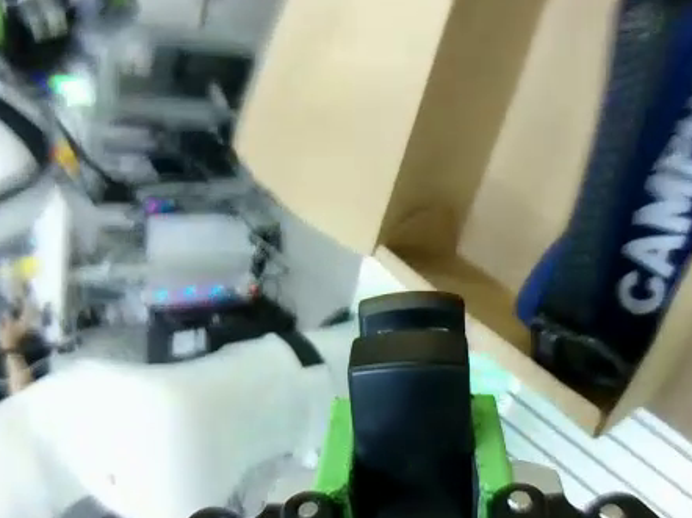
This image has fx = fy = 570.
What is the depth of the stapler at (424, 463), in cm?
12.7
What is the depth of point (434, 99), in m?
0.327
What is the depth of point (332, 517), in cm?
10.6
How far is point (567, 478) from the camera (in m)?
0.370
